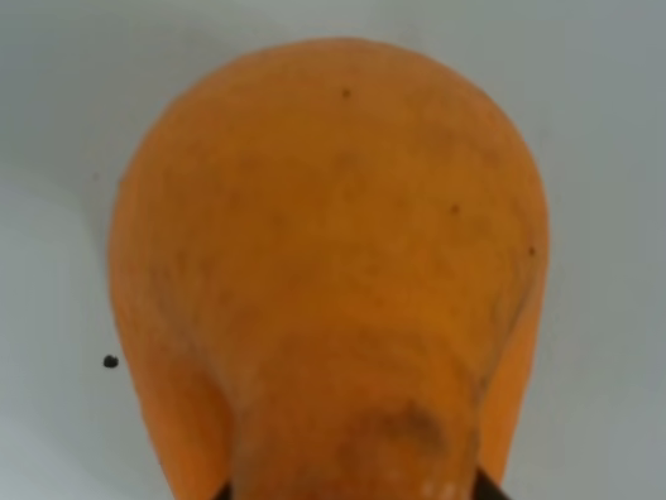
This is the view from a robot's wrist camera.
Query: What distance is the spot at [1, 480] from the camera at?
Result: Roughly 14.5 centimetres
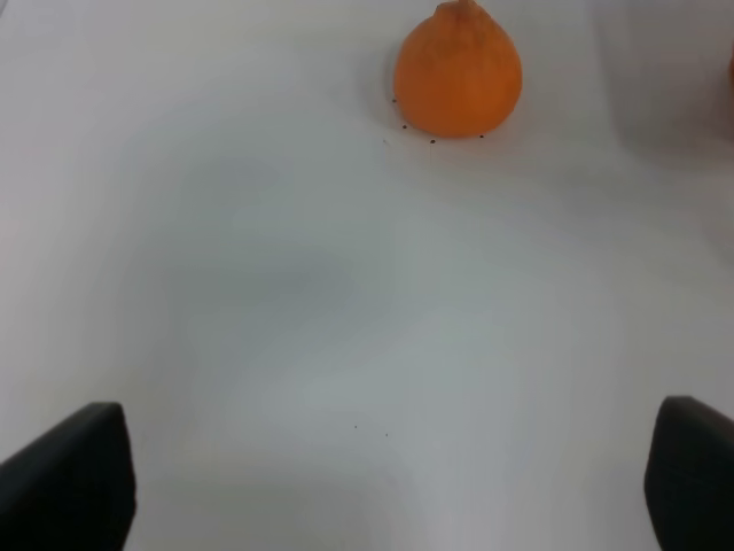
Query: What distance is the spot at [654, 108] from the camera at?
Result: Roughly 48.1 centimetres
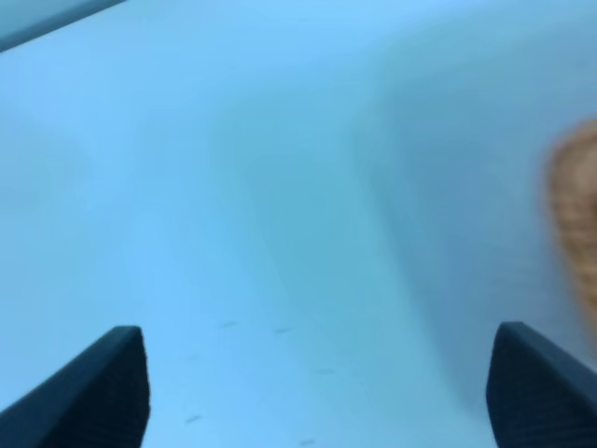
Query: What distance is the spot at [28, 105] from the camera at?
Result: Roughly 35.1 centimetres
